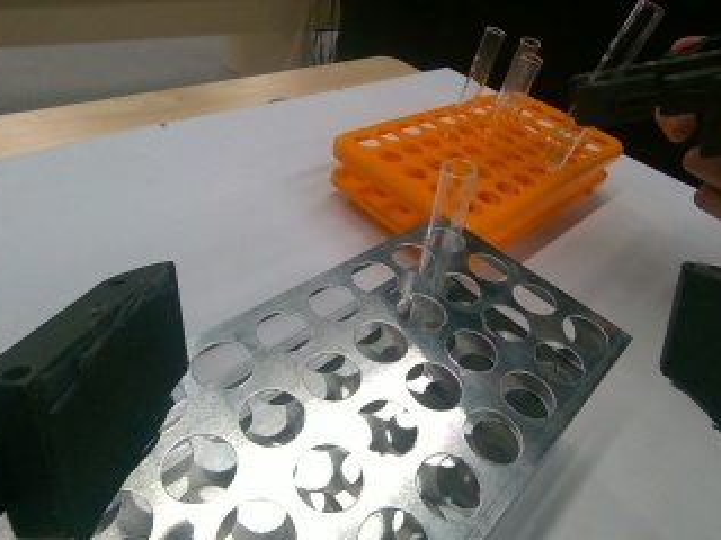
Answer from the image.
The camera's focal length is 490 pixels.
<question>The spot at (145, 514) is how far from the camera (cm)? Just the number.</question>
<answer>11.7</answer>
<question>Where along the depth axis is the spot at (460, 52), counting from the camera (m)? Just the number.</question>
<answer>1.278</answer>
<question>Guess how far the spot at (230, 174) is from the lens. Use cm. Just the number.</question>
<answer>36.5</answer>
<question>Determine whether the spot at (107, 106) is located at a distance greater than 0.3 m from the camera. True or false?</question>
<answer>True</answer>
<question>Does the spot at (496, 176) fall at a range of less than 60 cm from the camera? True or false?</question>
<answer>True</answer>
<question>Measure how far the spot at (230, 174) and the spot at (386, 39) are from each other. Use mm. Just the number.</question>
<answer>1214</answer>
